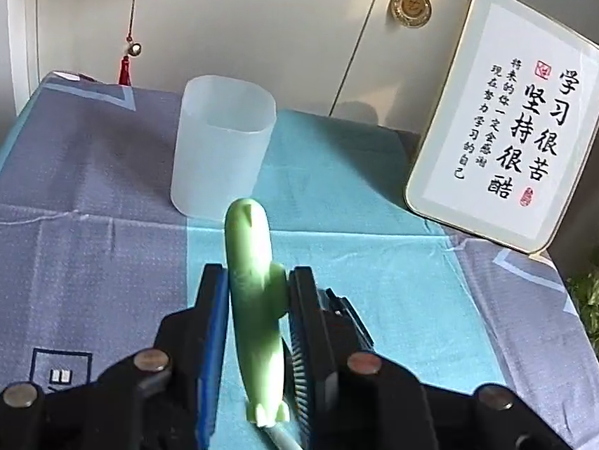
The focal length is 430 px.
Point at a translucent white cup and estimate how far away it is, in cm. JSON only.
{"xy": [208, 160], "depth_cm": 30.4}
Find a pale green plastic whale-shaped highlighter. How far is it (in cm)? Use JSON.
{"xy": [259, 287], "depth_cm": 11.8}
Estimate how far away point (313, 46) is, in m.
0.662
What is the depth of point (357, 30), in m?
0.646
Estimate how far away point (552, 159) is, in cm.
38.1
